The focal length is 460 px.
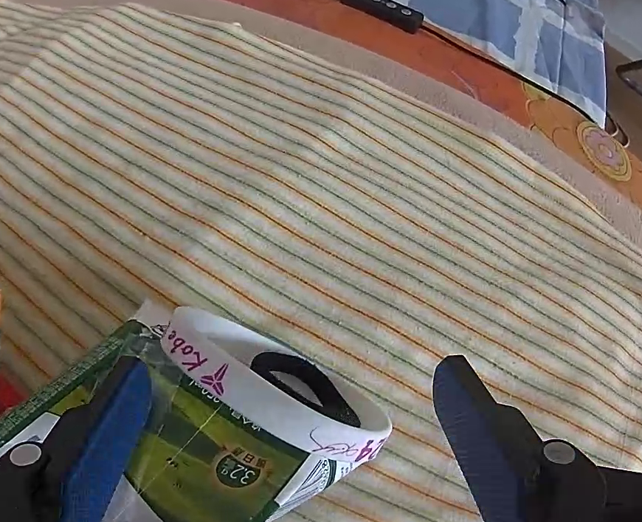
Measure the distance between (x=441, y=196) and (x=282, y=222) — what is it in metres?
0.08

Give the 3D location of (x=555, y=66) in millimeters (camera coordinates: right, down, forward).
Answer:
(242, -194, 389)

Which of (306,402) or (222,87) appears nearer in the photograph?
(306,402)

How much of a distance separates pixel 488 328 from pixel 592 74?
390 mm

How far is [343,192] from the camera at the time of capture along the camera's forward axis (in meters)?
0.20

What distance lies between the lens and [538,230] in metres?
0.21

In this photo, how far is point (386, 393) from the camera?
16.5 centimetres

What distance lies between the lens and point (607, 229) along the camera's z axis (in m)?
0.22

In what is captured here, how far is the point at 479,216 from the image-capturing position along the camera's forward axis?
0.699 feet

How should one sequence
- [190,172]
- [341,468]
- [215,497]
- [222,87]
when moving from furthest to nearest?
[222,87] → [190,172] → [341,468] → [215,497]

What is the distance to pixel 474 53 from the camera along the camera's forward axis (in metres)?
0.33

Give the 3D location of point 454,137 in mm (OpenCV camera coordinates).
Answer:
(71, -65, 228)

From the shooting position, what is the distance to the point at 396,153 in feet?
0.73

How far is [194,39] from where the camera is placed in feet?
0.78

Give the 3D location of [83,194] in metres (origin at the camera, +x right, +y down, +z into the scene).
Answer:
(-0.106, -0.029, 0.182)

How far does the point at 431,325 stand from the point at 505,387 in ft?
0.14

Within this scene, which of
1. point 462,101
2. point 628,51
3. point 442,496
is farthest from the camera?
point 628,51

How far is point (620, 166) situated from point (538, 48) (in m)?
0.17

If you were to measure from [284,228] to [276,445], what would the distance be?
4.01 inches

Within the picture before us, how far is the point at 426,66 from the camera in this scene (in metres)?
0.30

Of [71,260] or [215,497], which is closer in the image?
[215,497]

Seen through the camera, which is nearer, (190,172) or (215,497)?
(215,497)

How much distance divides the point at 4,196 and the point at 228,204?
0.359 feet
